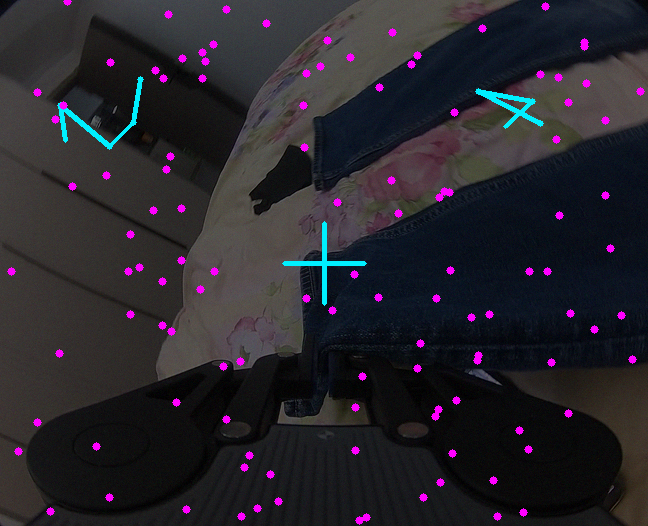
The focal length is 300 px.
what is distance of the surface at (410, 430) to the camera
6.0 cm
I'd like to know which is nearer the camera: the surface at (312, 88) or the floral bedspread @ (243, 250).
the floral bedspread @ (243, 250)
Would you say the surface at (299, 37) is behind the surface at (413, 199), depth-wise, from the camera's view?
yes
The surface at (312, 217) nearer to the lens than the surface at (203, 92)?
yes
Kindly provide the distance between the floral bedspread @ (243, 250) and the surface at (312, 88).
38.6 cm
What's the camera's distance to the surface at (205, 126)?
225.0 cm
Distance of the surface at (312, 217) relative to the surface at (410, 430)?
30.7 cm
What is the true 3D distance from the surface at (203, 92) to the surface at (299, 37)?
83.9 cm
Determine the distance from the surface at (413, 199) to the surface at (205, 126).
256.9 cm
